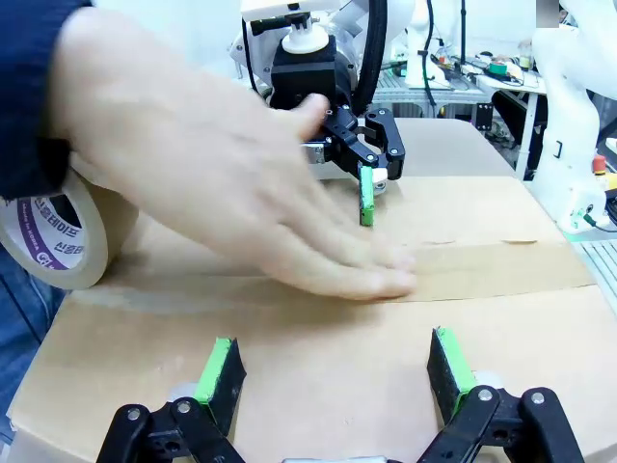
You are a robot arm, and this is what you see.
Seen from the camera, of pixel column 142, row 358 and pixel column 503, row 14 the further one is pixel column 503, row 14.
The distance between the camera and pixel column 488, row 30 comes out to 2.418 m.
From the lens, pixel column 477, row 95 is about 1.433 m away.
